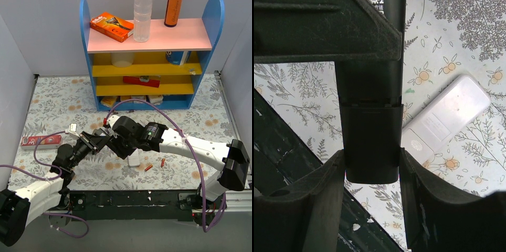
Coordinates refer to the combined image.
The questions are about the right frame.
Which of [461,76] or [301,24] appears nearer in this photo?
[301,24]

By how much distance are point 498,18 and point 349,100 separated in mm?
237

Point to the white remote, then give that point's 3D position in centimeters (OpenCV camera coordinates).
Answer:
(447,118), at (8.8, -1.0, 26.8)

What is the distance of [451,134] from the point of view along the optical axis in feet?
0.897

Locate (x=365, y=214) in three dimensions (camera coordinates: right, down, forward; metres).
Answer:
(-0.024, 0.145, 0.336)

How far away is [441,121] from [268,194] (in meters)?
0.299

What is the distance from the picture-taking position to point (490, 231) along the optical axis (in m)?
0.038

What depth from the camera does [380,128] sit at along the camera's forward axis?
5.25 inches

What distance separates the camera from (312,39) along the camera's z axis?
99 millimetres

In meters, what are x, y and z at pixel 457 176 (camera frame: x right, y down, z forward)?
(0.114, 0.075, 0.306)

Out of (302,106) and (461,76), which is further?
(302,106)

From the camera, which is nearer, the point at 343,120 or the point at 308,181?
the point at 308,181

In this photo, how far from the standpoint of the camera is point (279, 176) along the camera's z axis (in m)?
0.327

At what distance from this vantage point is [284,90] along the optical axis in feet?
0.960

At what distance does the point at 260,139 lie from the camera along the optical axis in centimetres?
31.6

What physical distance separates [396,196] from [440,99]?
0.162 metres

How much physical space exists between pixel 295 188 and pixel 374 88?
0.069 m

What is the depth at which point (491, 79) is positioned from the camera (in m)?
0.271
